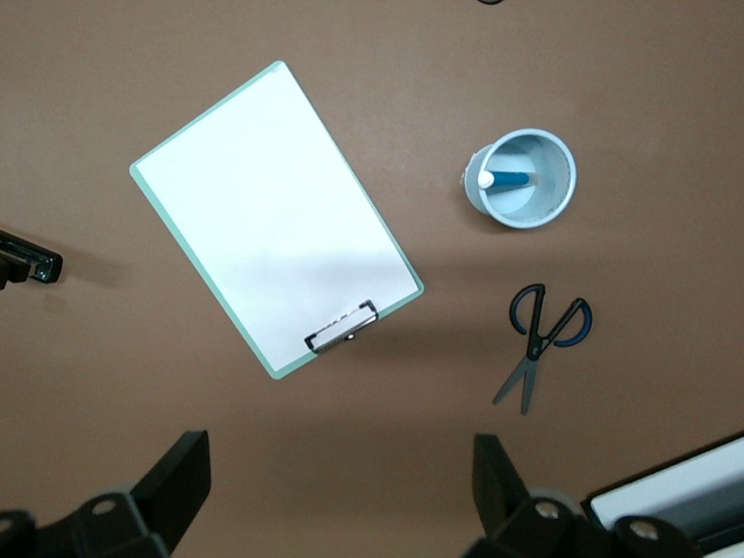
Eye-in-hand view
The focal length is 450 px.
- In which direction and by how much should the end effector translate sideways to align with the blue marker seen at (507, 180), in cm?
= right by 15.0
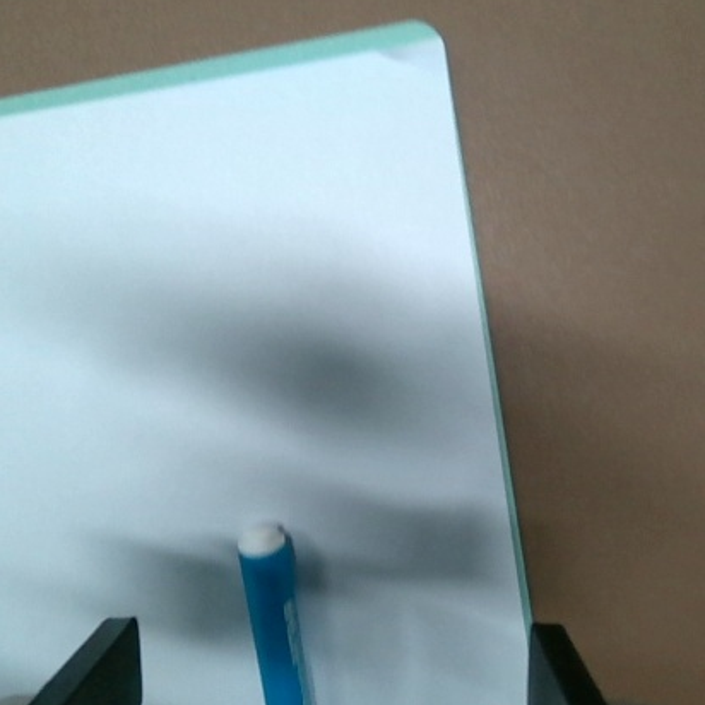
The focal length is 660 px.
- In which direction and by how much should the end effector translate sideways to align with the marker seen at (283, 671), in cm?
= left by 2.2
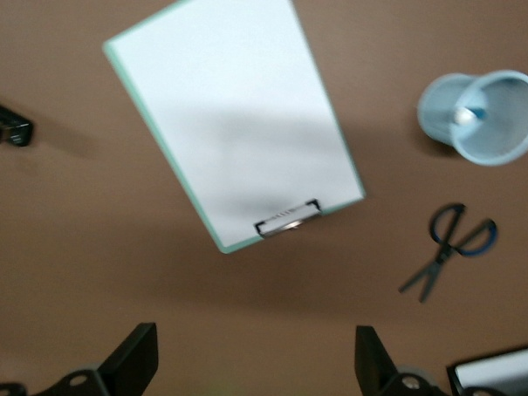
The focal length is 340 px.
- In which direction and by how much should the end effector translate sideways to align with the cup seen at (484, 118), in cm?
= right by 26.3
